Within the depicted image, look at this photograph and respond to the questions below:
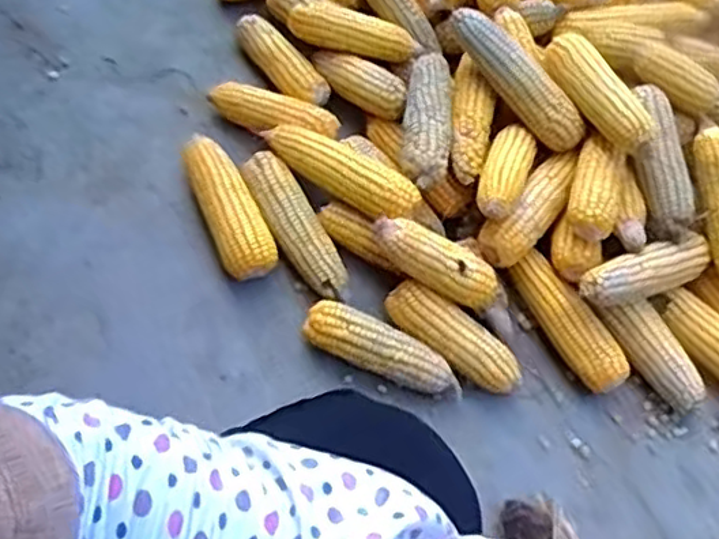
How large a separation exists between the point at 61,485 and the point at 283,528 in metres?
0.08

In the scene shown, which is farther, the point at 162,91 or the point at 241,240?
the point at 162,91

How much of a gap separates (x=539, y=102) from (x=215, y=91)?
1.213ft

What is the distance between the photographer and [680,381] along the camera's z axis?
2.797 feet

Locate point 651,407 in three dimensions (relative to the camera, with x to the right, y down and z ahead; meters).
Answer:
(0.314, 0.145, 0.876)

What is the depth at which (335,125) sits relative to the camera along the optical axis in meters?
0.91

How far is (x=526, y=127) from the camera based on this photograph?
2.896 ft

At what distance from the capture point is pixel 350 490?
1.119 ft

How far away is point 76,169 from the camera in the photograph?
2.862 feet

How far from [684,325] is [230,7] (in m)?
0.67

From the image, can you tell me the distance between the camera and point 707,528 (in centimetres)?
84.7

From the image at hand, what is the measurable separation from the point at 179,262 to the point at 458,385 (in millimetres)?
317

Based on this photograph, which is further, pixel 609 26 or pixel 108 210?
pixel 609 26

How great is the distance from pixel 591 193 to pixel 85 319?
55.4 cm

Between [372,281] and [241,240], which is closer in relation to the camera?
[241,240]

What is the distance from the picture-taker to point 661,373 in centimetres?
86.1

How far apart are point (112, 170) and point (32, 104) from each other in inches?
5.42

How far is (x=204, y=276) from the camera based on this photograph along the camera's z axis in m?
0.85

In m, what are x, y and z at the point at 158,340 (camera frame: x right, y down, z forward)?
(-0.215, 0.074, 0.858)

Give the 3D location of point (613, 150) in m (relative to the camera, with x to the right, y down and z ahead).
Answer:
(0.279, -0.132, 0.862)

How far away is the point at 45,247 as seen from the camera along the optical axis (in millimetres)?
834
